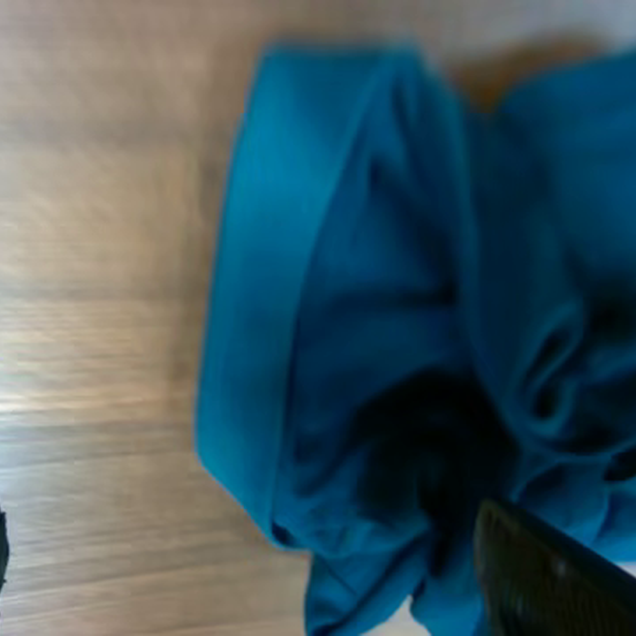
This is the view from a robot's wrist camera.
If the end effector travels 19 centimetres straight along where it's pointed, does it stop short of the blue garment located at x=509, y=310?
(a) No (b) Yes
a
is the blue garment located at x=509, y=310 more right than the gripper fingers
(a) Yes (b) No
a
